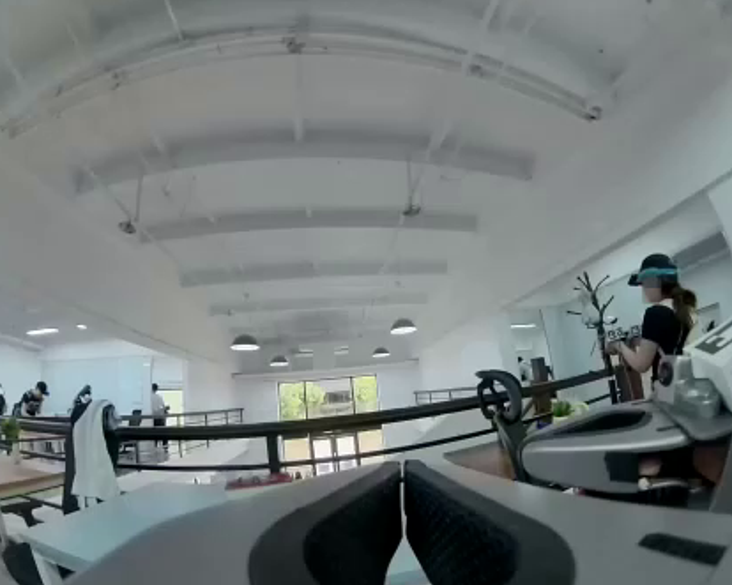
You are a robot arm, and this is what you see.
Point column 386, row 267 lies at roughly 5.65 m from the camera.
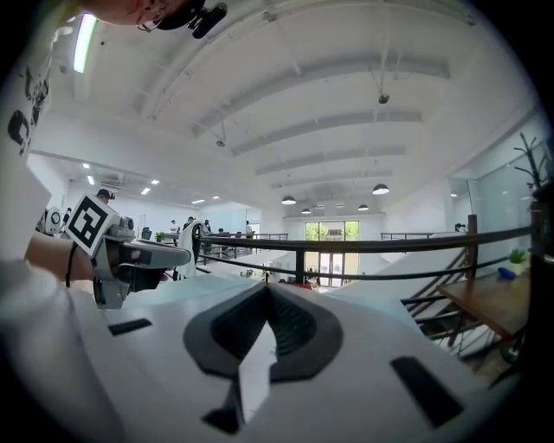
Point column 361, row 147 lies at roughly 3.51 m from the camera.
